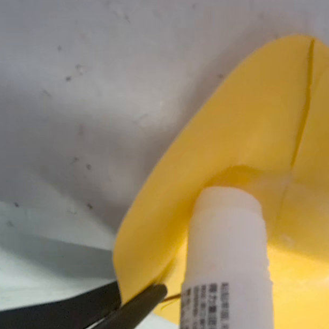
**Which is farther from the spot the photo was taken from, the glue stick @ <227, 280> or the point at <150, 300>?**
The point at <150, 300>, it's more distant.

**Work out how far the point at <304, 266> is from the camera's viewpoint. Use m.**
It's roughly 0.115 meters from the lens.

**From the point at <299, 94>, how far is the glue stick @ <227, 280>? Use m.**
That's roughly 0.048 meters.

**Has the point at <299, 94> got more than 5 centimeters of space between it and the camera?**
yep

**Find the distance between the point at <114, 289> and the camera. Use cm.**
11.5 centimeters, roughly.

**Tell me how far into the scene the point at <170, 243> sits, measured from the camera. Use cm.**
About 12.0 centimeters from the camera.

